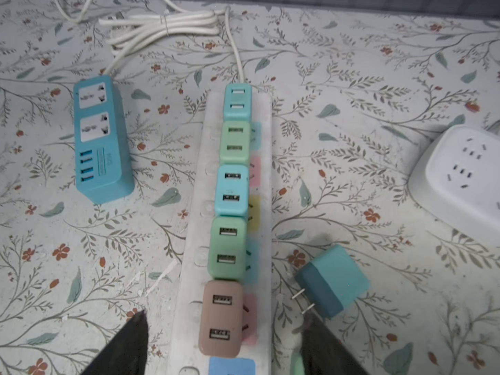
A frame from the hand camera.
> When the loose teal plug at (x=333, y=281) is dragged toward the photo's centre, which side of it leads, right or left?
left
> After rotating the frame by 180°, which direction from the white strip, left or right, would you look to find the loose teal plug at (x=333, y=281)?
left
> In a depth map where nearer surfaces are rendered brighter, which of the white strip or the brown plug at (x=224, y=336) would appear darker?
the white strip
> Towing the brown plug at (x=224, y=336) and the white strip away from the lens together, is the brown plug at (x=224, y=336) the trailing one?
yes
